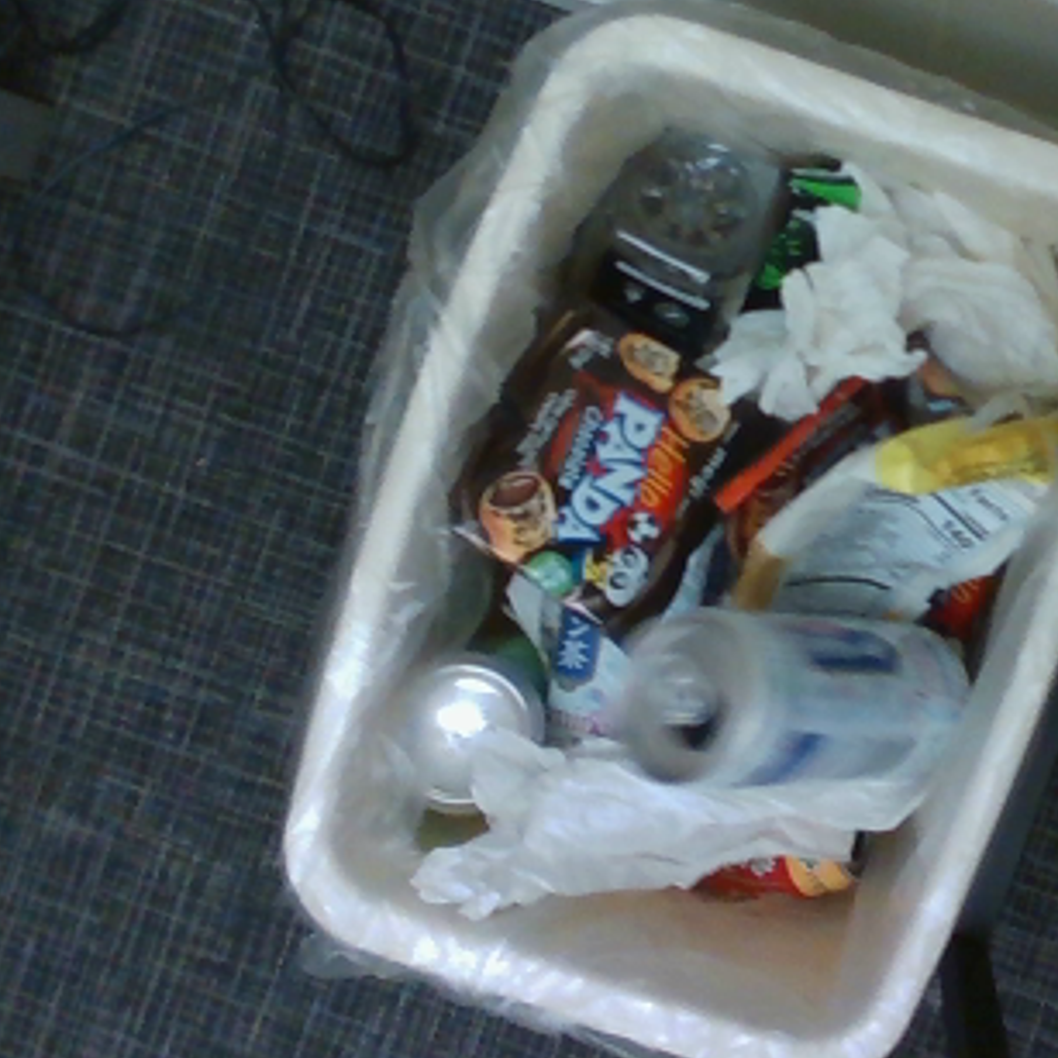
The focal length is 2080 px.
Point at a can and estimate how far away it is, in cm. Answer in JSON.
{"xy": [735, 697], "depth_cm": 59.6}
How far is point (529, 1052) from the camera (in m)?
1.058
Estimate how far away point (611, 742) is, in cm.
73.1
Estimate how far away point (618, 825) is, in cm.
71.0
